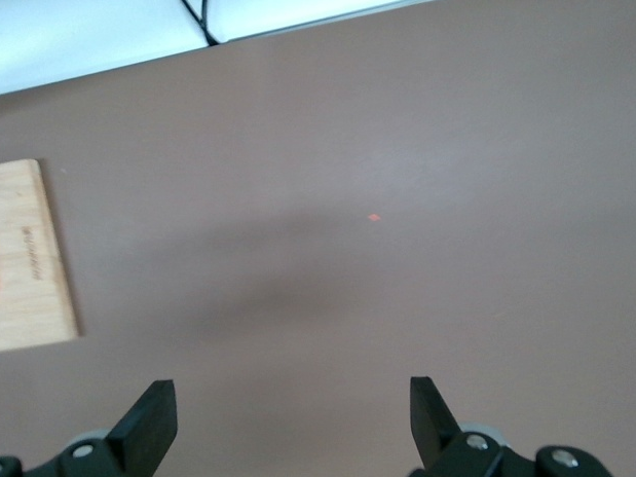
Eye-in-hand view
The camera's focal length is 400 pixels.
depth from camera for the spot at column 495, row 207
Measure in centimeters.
About 47.7 cm
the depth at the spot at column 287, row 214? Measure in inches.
About 19.6 in
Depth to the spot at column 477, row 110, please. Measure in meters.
About 0.468 m
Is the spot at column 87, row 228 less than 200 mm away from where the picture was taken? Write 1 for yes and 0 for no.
0
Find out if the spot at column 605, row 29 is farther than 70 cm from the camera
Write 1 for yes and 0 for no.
0
